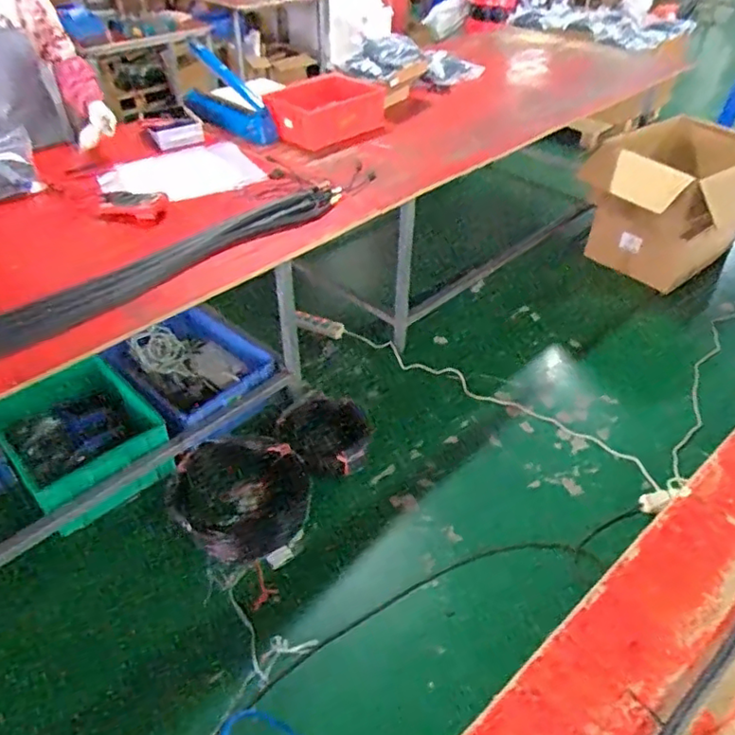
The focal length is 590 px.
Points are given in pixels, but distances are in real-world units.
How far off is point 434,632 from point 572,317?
161.0 centimetres

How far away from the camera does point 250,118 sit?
6.863 feet

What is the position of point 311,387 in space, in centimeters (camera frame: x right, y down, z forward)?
(-20.5, 7.4, 214.3)

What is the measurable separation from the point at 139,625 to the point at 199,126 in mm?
1665

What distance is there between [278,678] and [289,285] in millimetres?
1326

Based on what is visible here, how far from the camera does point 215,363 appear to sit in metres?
2.323

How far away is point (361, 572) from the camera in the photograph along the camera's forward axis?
167.1 cm

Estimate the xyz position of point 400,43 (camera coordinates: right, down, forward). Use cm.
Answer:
(14.2, -140.5, 255.1)

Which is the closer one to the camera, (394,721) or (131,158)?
(394,721)

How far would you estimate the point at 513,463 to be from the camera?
1.979 meters

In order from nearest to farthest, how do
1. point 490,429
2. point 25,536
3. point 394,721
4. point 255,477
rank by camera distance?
1. point 394,721
2. point 25,536
3. point 255,477
4. point 490,429

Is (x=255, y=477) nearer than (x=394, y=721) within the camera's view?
No

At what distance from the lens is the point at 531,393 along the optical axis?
2.400 meters

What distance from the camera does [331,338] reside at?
8.179 ft

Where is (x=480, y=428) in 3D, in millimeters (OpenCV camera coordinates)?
(405, 219, 2109)

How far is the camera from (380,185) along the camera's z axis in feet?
6.325

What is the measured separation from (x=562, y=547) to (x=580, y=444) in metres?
0.416

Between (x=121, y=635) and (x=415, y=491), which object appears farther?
(x=415, y=491)

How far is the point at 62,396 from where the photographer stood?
1.830 metres

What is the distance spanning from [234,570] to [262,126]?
4.916 feet

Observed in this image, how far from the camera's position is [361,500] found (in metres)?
1.868

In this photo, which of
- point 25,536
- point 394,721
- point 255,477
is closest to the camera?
point 394,721

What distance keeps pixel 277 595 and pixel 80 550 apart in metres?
0.573
